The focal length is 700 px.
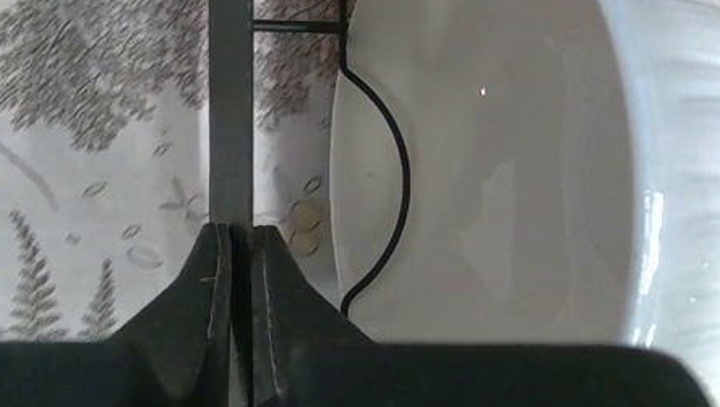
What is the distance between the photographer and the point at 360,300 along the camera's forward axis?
195mm

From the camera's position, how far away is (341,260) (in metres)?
0.20

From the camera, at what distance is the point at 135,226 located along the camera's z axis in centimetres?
18.9

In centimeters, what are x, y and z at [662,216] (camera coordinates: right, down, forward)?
(3.9, 0.1, 9.7)

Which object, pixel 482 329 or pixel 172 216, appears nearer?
pixel 482 329

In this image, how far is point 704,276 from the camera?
0.10 m

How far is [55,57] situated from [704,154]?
0.15 metres

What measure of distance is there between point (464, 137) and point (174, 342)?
105mm

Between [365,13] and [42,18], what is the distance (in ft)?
0.29

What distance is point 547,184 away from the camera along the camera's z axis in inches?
5.80

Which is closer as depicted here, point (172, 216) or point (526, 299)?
point (526, 299)

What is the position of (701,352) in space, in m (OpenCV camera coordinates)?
(0.046, 0.020, 0.104)

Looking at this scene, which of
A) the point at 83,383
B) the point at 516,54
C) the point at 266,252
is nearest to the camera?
the point at 83,383

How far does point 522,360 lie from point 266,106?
6.80 inches

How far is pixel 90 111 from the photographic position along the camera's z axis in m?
0.18

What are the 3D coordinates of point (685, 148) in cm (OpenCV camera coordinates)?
(4.2, -0.7, 9.7)

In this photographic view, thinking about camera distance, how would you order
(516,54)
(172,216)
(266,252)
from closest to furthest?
(266,252)
(516,54)
(172,216)

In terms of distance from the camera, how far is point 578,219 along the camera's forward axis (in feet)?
0.46

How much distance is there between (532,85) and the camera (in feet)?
0.48

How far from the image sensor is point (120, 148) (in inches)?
7.35

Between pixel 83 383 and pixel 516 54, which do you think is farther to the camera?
pixel 516 54

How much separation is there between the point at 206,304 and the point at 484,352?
0.07 meters

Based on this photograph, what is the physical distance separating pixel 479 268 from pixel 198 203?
3.11 inches
